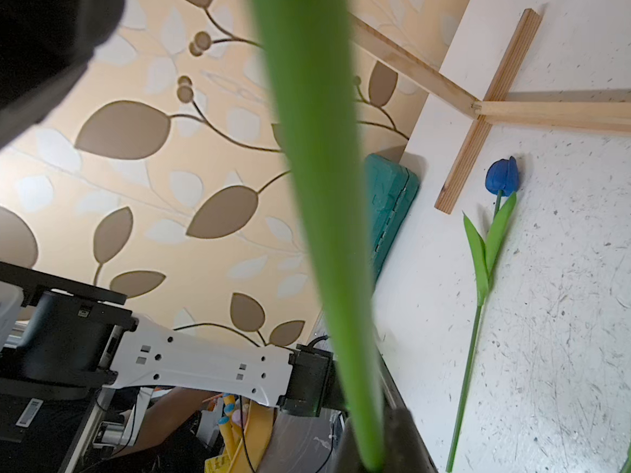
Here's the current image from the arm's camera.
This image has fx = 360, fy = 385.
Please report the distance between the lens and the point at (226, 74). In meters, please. 0.681m.
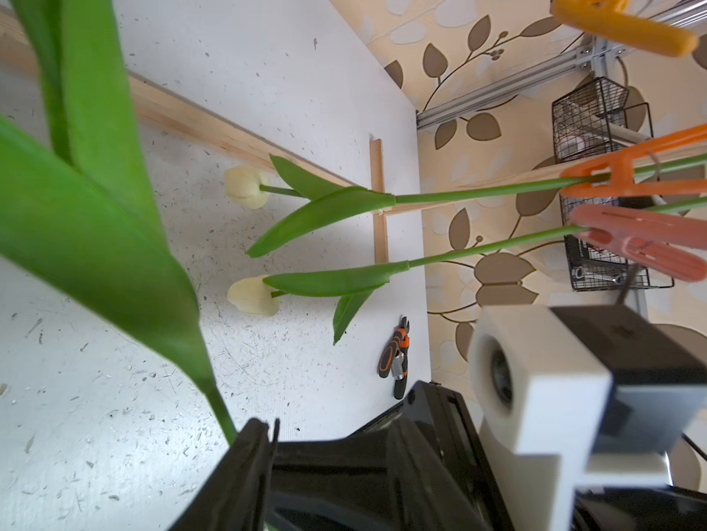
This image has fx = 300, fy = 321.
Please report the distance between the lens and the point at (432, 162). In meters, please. 0.922m.
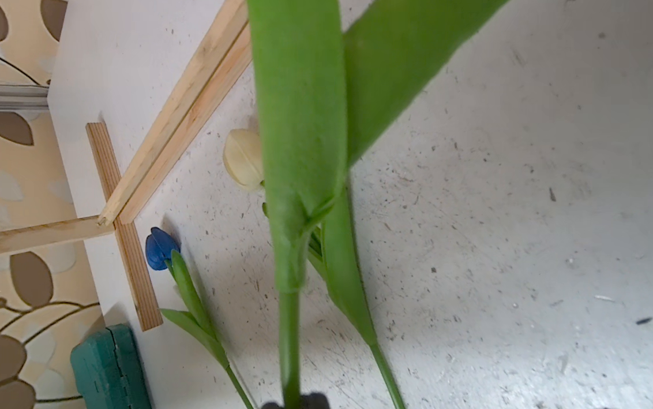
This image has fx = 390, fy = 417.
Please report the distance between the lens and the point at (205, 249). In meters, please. 0.373m.
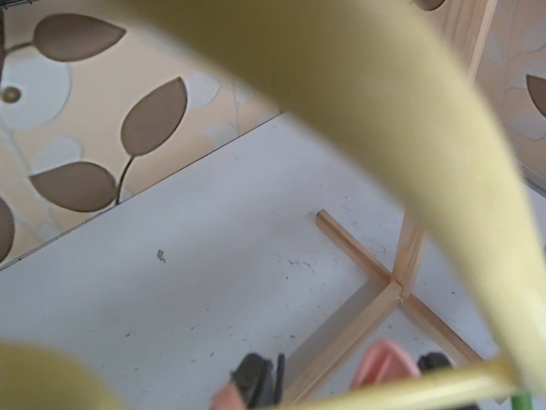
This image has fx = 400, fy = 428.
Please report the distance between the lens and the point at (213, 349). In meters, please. 0.455m.
